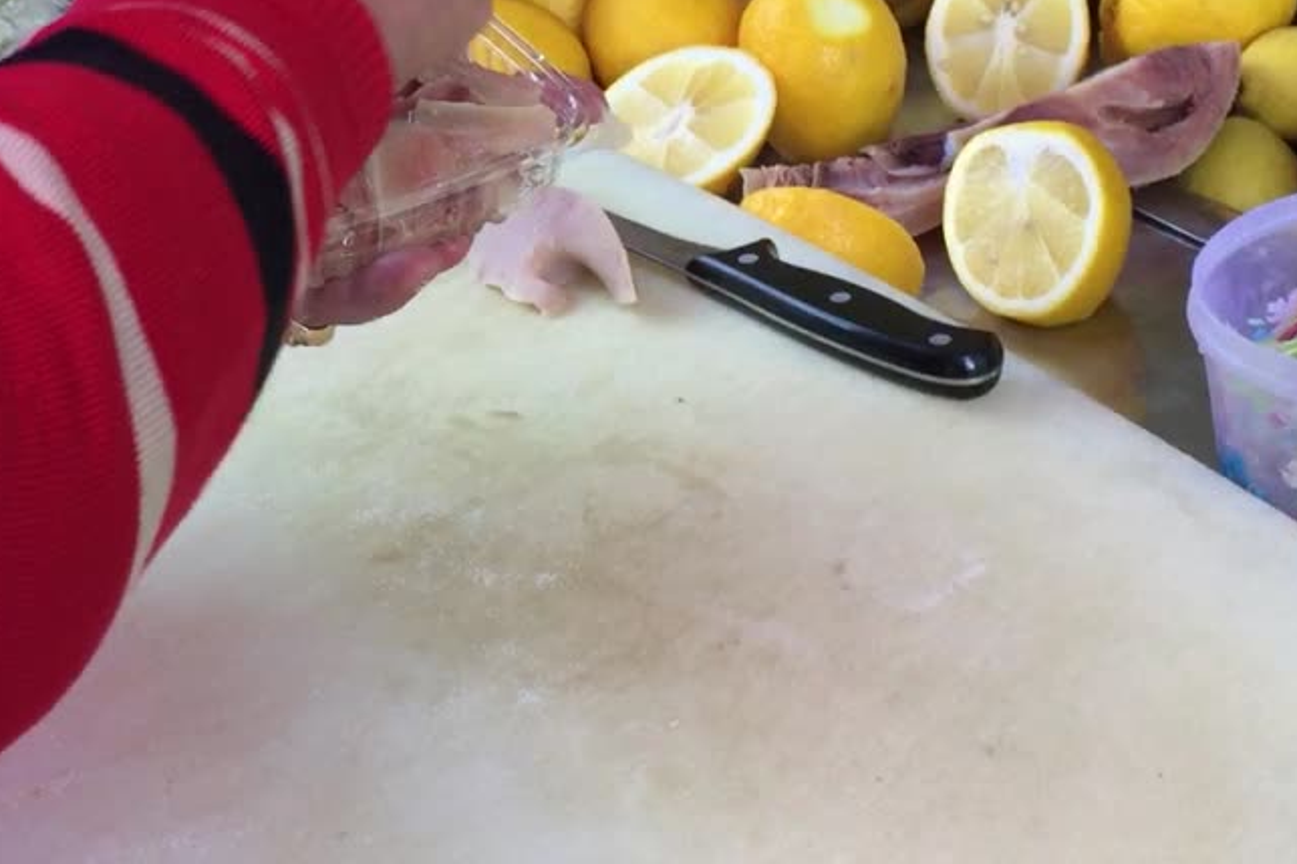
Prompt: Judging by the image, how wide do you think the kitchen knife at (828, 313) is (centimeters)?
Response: A gripper closing on the kitchen knife at (828, 313) needs an opening of about 2.7 cm.

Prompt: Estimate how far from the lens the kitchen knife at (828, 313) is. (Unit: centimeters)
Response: From the viewpoint of this photo, the kitchen knife at (828, 313) is 105.8 cm away.

